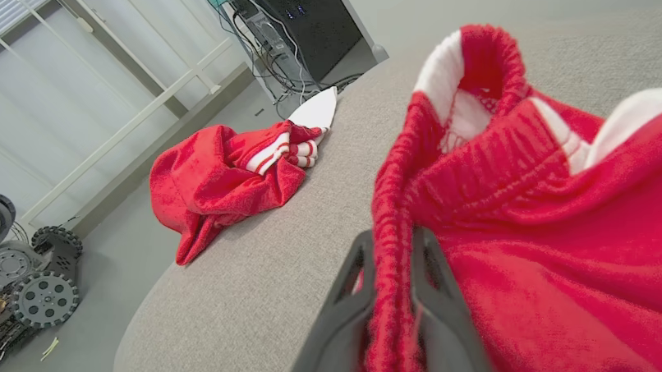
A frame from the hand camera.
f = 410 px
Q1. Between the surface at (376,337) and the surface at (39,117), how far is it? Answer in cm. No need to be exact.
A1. 272 cm

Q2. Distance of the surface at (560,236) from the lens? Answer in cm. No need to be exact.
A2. 10 cm

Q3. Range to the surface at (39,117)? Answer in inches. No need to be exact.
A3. 91 in

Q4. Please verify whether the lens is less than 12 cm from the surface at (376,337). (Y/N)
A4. Y

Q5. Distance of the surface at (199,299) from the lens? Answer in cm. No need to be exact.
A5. 35 cm

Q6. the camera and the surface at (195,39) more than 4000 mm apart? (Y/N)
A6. N

